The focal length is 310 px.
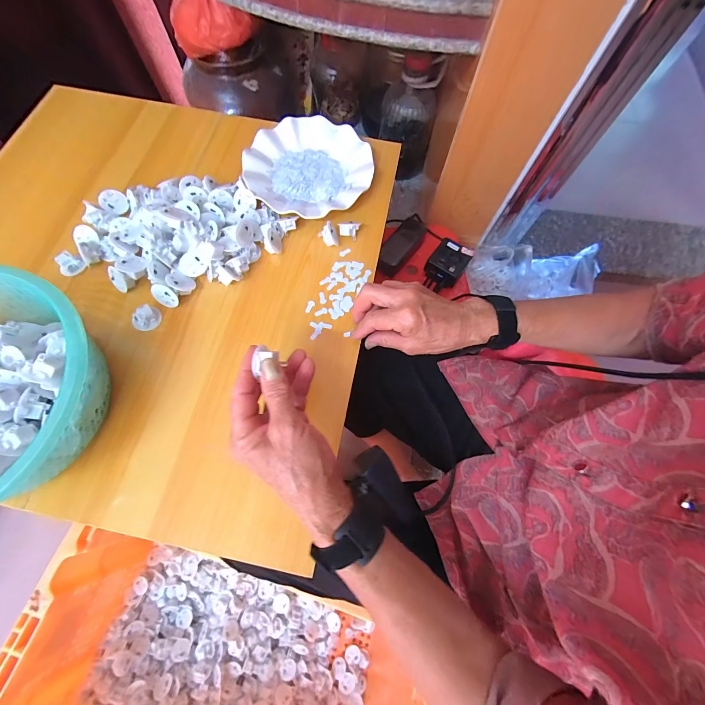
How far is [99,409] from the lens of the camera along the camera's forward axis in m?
0.323

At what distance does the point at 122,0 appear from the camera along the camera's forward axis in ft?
2.607

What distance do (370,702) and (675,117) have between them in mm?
2048

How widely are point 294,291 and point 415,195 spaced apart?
821mm

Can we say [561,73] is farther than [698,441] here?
Yes

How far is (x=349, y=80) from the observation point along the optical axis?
101.3 cm

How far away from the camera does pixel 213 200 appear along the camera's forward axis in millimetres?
424

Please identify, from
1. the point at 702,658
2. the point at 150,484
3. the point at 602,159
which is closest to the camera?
the point at 702,658

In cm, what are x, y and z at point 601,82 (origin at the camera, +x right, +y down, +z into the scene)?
(44.4, -48.0, 55.2)

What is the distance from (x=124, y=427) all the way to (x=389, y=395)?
331 mm

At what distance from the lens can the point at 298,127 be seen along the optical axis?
0.480m

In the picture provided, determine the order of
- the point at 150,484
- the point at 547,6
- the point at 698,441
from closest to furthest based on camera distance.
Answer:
1. the point at 698,441
2. the point at 150,484
3. the point at 547,6

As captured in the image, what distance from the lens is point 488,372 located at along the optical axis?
439 mm

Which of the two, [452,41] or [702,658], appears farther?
[452,41]

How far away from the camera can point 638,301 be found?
323 mm

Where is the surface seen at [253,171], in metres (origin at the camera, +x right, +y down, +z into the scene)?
(-0.145, -0.264, 0.450)

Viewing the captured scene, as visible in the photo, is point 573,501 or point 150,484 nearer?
point 573,501

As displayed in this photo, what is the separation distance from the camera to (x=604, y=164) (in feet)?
3.998

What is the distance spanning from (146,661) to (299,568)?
1.880 feet

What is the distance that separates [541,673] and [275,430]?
0.279m

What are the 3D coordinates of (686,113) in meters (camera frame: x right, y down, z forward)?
(1.240, -0.889, 1.152)

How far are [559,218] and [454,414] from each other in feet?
3.230

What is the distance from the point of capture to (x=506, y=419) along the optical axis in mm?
389
